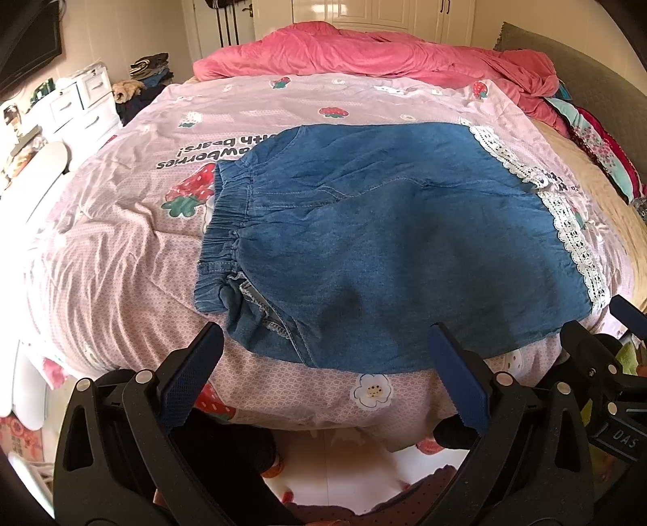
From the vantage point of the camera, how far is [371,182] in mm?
256

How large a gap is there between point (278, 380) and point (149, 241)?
196 millimetres

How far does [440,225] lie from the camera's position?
222 millimetres

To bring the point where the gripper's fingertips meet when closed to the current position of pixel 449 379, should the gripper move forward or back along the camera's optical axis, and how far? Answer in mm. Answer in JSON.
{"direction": "back", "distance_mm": 51}

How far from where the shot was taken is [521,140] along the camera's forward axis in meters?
0.41

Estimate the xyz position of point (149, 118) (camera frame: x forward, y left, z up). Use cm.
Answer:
(46.6, 46.7, 37.2)

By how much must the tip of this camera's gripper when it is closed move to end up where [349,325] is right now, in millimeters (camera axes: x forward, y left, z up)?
(34, -18, -11)

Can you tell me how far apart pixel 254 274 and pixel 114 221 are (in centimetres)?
24.8

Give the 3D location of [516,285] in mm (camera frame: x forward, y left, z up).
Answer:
(187, -187, -27)

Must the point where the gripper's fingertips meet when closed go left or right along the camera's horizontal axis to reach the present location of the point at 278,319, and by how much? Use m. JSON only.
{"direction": "left", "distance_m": 0.031}

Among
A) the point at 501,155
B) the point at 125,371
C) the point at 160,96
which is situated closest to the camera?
the point at 125,371

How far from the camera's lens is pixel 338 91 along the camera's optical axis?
0.50 m

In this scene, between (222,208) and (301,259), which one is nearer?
(301,259)

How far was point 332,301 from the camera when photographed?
0.17m

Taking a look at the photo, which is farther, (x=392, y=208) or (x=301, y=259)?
(x=392, y=208)

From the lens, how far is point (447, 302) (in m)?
0.18

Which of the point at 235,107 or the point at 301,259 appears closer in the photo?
the point at 301,259

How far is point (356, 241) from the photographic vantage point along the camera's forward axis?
0.20 m

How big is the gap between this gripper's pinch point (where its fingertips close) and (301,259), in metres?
0.07

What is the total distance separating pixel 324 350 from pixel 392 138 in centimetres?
29.6

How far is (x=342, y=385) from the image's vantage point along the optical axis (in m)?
0.17

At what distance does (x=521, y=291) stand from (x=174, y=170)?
0.47 metres

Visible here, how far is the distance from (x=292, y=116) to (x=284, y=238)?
0.31m

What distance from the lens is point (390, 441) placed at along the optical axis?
0.18 metres

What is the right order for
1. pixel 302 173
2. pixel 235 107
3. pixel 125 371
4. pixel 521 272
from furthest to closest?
pixel 235 107 > pixel 302 173 > pixel 521 272 > pixel 125 371

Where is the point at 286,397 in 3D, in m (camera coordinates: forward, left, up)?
(0.164, 0.027, -0.105)

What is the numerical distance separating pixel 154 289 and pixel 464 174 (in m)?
0.38
